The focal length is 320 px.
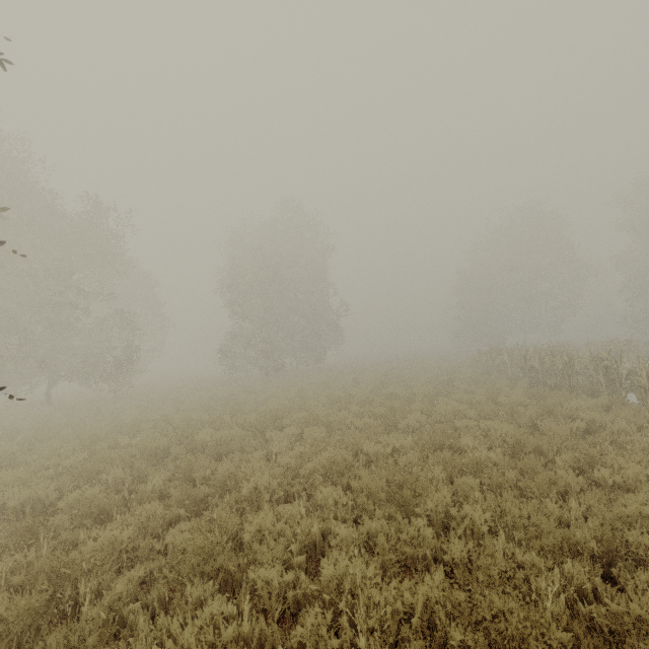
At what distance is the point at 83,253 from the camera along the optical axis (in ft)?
69.1

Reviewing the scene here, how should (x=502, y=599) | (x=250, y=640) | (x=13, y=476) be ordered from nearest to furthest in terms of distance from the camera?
(x=502, y=599)
(x=250, y=640)
(x=13, y=476)

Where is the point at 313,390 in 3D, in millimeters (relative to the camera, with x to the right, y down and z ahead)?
(-640, 3995, 19516)

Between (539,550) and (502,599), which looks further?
(539,550)

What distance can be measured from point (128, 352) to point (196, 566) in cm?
2333

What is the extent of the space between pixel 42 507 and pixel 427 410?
9.99m

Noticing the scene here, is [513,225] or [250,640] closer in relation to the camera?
[250,640]

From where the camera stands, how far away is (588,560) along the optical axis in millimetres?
3611

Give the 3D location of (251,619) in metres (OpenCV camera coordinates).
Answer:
(-0.73, 2.96, 3.26)

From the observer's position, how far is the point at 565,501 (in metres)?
5.26

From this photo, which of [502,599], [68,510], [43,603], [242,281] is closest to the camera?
[502,599]

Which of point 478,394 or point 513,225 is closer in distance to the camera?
point 478,394

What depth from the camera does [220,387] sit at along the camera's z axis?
24.9 m

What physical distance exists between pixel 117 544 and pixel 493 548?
16.1 feet

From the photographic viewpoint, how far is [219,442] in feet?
31.7

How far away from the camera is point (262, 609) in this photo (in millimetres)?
3553

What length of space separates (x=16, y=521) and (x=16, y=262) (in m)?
19.3

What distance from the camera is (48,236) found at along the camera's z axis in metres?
19.5

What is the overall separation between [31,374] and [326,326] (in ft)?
77.8

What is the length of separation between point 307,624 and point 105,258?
24.9m

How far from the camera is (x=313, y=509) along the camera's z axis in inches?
211
